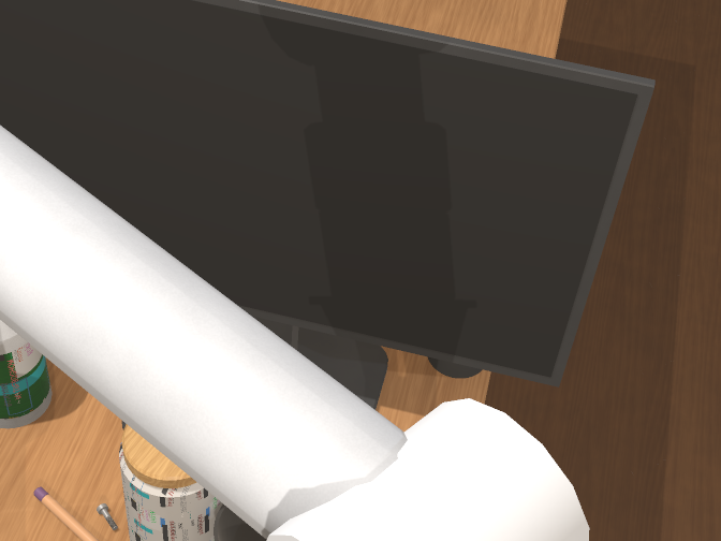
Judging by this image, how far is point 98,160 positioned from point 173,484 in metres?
0.26

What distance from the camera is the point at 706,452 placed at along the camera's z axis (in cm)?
216.3

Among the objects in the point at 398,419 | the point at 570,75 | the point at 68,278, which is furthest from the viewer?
the point at 398,419

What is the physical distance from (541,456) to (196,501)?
627 mm

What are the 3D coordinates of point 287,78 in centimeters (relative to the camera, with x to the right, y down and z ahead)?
(-5.2, -13.5, 86.5)

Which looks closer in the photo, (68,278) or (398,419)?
(68,278)

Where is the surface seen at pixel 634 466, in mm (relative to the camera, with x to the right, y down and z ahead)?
(479, 342, 2132)

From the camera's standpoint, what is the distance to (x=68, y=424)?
1113mm

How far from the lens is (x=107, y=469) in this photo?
1084mm

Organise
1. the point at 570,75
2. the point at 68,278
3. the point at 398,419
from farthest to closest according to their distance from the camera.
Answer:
the point at 398,419, the point at 570,75, the point at 68,278

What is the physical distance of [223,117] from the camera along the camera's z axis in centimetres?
90.6

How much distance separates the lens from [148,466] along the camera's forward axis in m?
0.91

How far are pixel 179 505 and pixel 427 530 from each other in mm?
632

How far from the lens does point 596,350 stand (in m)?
2.30

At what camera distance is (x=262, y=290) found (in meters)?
1.04

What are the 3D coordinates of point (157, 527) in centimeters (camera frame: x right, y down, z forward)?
(-15.7, 19.9, 95.4)

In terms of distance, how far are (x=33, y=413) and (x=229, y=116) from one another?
1.215 feet

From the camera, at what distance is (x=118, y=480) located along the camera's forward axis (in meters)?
1.08

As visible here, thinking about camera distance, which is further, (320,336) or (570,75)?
(320,336)

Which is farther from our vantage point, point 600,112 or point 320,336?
point 320,336

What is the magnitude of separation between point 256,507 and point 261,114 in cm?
57.4

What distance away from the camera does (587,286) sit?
94.2cm

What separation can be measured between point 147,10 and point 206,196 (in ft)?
0.57
